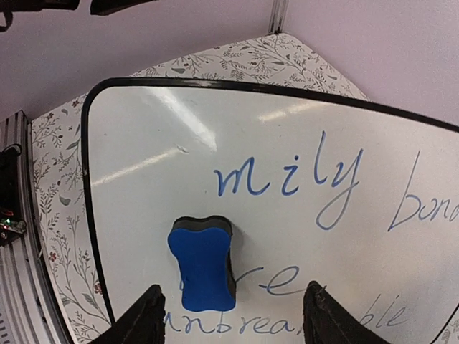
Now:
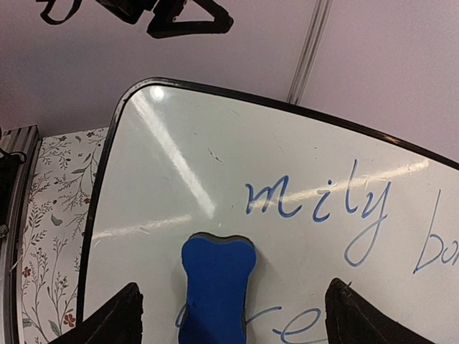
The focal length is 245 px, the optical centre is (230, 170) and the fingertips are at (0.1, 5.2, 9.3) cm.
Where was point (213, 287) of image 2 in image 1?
[199, 265]
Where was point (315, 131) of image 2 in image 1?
[278, 108]
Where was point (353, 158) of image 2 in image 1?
[321, 130]
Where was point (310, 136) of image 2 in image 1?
[272, 114]
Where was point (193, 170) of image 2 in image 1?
[164, 165]
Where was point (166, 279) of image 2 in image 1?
[163, 256]
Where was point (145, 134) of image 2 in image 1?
[113, 138]
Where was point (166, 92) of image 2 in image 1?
[123, 92]
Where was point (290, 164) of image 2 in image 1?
[254, 145]
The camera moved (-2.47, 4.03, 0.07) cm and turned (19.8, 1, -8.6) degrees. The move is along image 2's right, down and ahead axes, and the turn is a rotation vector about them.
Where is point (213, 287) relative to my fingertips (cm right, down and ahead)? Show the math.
In image 1: (199, 265)
Lens distortion: large, but it has little effect on this depth
Corrected for the turn = (199, 265) rotated by (-19.8, -1, 8.6) degrees = (162, 375)
Shift in y = 375 - 287 = 88 px
Pixels from centre = 375 - 170 = 205 px
Depth = (focal length · move down - pixels from centre · move ahead) / shift = (245 · 4.03 - 205 · 0.07) / 88 = (987.35 - 14.35) / 88 = 973 / 88 = 11.1 cm
Right of the camera ≈ -0.8 cm
Down from the camera ≈ 5.7 cm
Offset = (right, down, depth) - fingertips = (-0.8, 5.7, 11.1) - (0.1, 5.2, 9.3) = (-0.9, 0.5, 1.8) cm
Is that point where the fingertips would close? maybe
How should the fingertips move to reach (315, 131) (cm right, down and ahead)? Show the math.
In image 1: (278, 108)
Lens distortion: small
Corrected for the turn = (278, 108) rotated by (-19.8, -1, 8.6) degrees = (275, 201)
Shift in y = 201 - 131 = 70 px
Pixels from centre = 201 - 170 = 31 px
Depth = (focal length · move down - pixels from centre · move ahead) / shift = (245 · 4.03 - 31 · 0.07) / 70 = (987.35 - 2.17) / 70 = 985.18 / 70 = 14.1 cm
Right of the camera ≈ 5.2 cm
Down from the camera ≈ -2.4 cm
Offset = (right, down, depth) - fingertips = (5.2, -2.4, 14.1) - (0.1, 5.2, 9.3) = (5.1, -7.6, 4.8) cm
Is that point where the fingertips would close? no
